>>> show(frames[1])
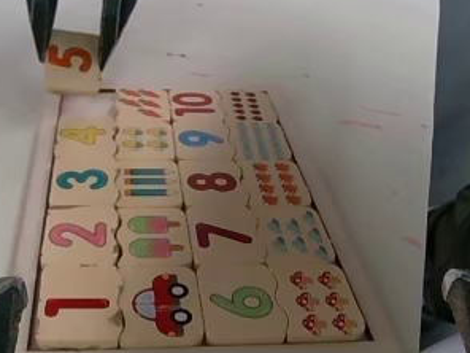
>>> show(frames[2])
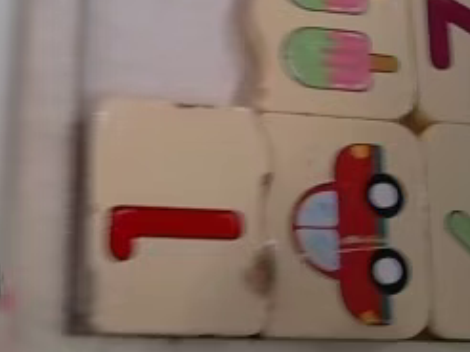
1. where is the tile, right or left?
Right.
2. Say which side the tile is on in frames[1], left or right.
Left.
